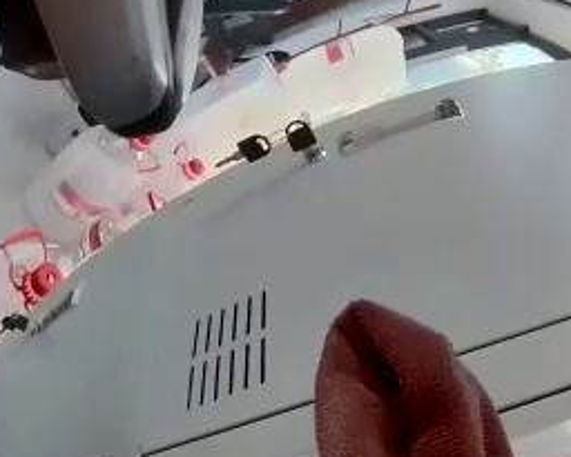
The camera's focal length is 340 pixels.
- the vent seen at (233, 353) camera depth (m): 0.20
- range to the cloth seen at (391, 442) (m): 0.08
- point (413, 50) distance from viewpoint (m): 2.96
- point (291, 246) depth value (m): 0.25
